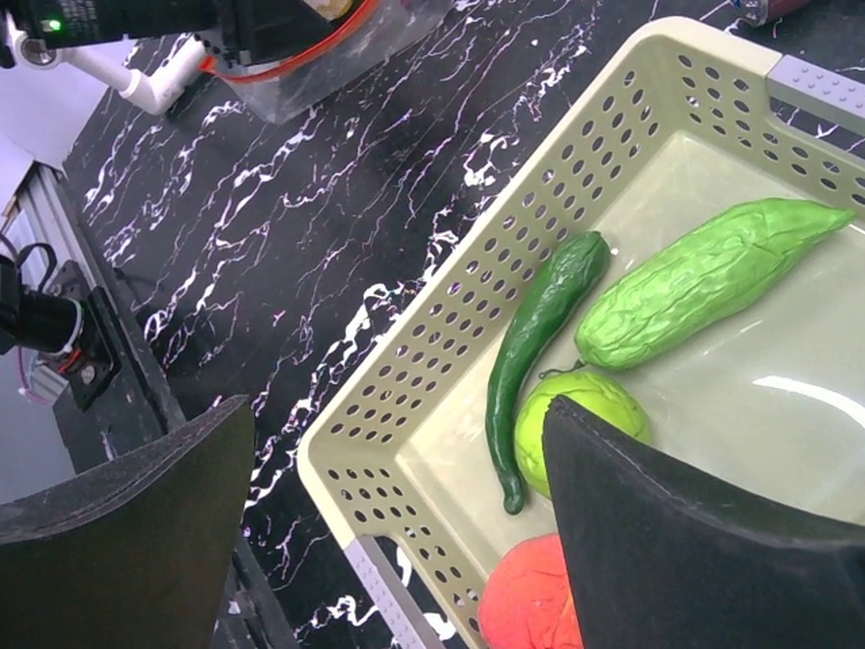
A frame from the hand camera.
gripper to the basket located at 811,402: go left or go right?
right

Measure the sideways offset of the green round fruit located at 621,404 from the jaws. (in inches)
right by 4.0 inches

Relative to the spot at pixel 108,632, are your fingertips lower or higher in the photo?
higher

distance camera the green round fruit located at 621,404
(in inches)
10.6 inches

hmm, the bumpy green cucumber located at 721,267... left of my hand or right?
right

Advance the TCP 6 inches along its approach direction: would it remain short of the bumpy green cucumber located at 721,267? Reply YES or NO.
NO

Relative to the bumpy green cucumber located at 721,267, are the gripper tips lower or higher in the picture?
lower

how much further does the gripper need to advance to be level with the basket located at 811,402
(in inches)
2.5 inches

